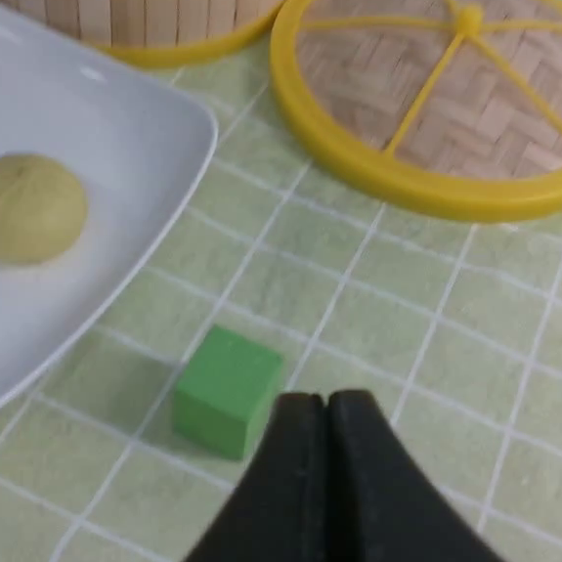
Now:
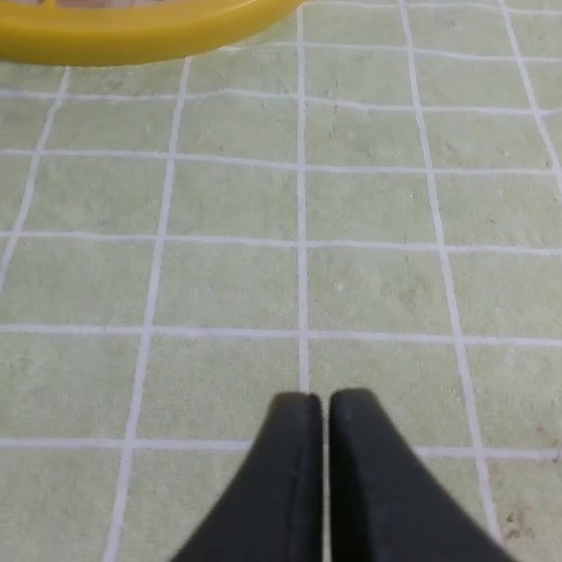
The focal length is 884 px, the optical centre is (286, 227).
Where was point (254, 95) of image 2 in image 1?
[515, 282]
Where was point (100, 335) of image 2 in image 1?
hidden
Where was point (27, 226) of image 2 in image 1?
[321, 338]
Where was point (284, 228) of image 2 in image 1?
[500, 411]
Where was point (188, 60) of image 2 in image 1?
[474, 227]
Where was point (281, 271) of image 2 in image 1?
[487, 448]
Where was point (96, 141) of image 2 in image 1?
[387, 282]
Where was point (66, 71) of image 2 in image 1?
[382, 208]
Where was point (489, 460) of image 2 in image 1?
out of view
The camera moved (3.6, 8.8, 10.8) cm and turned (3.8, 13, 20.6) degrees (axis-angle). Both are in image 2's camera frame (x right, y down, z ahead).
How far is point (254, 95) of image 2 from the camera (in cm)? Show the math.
Same point in image 1: (515, 282)
Lens distortion: small
Without the rotation = (515, 282) rotated by (-3.8, -13, -20.6) degrees = (329, 291)
Disparity in y = 291 - 95 = 196 px
Pixels from centre = 291 - 227 = 64 px
Depth = (focal length * move down - pixels from centre * move ahead) / disparity = (884 * 8.8 - 64 * 10.8) / 196 = (7779.2 - 691.2) / 196 = 7088 / 196 = 36.2 cm
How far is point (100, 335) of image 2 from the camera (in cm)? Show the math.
Same point in image 1: hidden, so can't triangulate
Estimated depth: about 27.2 cm
